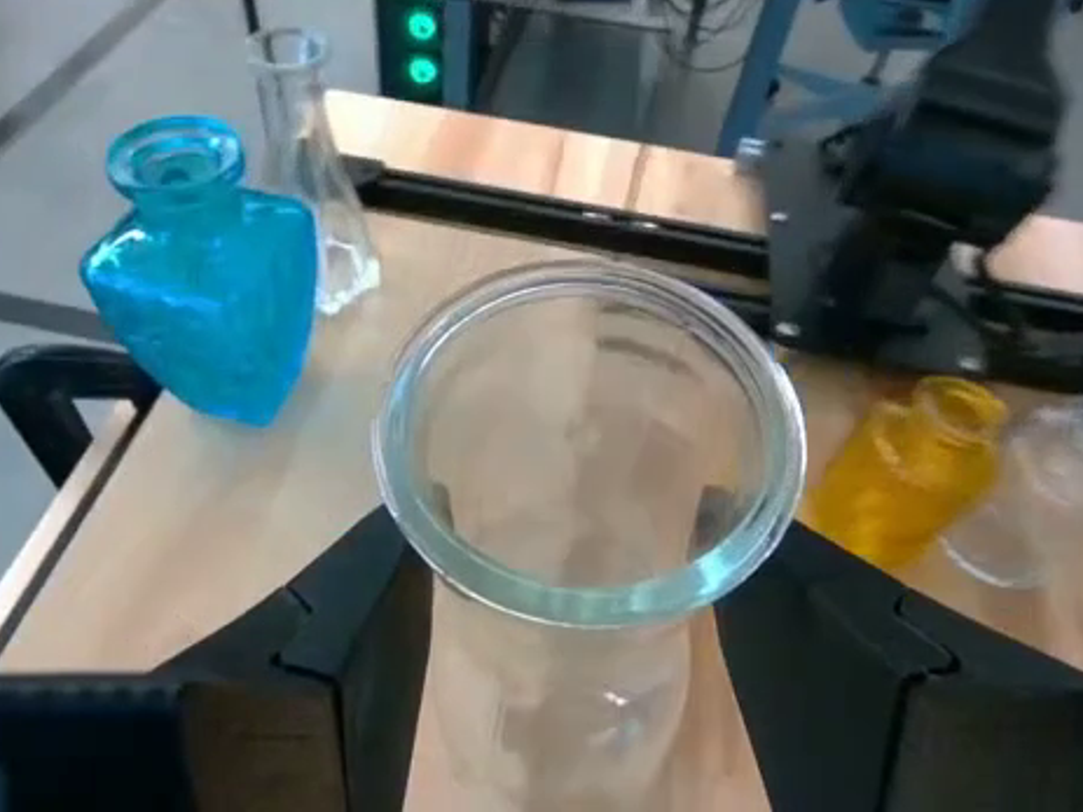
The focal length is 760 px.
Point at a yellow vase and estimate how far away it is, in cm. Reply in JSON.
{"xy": [911, 473], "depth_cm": 31.9}
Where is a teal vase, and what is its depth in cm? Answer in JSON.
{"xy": [197, 272], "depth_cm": 26.3}
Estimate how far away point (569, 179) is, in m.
0.483
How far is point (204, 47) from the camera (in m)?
2.173
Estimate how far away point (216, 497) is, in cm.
30.9
